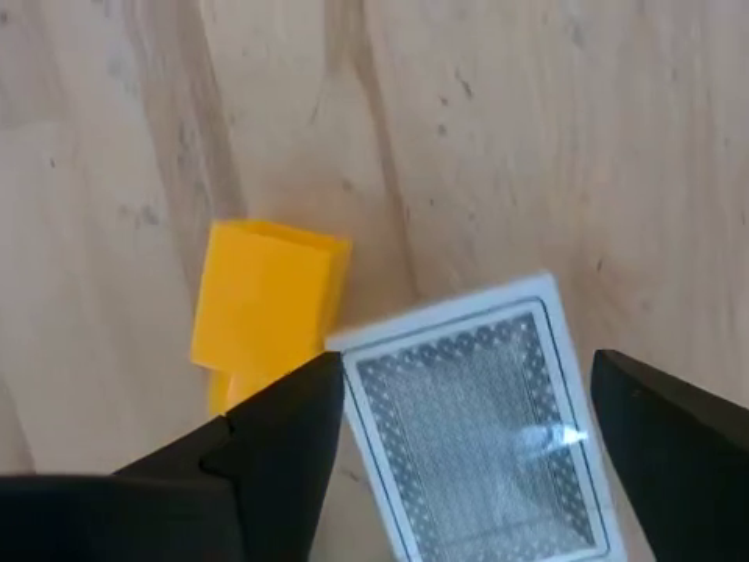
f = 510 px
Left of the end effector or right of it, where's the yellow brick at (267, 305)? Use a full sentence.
Measured against the claw, the yellow brick at (267, 305) lies left.

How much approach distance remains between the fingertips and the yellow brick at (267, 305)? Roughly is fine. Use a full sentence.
Projected onto the approach axis, the distance from the fingertips to the yellow brick at (267, 305) comes to 2 centimeters.

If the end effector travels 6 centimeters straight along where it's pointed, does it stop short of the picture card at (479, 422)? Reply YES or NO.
NO.

